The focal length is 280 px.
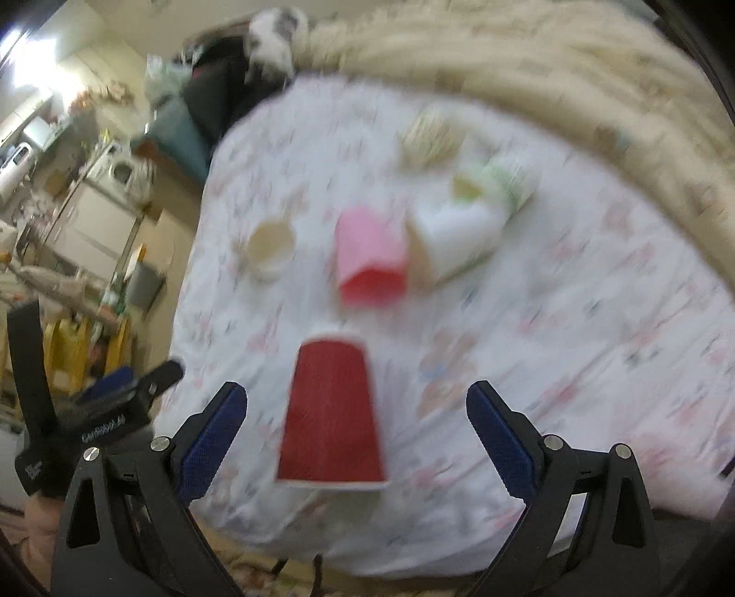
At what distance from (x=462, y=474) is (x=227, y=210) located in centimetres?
52.4

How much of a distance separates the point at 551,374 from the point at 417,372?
0.394ft

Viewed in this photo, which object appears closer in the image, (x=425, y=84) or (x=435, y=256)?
(x=435, y=256)

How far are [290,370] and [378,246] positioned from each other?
0.511ft

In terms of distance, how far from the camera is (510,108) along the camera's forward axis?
1.005 feet

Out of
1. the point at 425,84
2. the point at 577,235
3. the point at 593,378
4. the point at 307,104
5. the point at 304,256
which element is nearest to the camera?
the point at 593,378

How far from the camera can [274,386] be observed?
0.941 ft

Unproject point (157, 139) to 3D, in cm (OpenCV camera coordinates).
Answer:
(-41.9, -35.0, 40.7)

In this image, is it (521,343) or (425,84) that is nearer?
(521,343)

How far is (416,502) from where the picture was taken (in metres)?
0.184

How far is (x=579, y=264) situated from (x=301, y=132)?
52.4 centimetres

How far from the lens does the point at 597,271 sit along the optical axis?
20.1cm

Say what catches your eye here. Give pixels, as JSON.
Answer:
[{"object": "red cup", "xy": [331, 409]}]

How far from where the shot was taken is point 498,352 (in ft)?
0.729

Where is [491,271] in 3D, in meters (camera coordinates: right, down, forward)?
(0.132, -0.034, 0.254)

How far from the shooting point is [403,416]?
0.747 feet

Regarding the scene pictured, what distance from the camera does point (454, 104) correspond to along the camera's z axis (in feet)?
1.188

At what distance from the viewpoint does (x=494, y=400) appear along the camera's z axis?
91mm
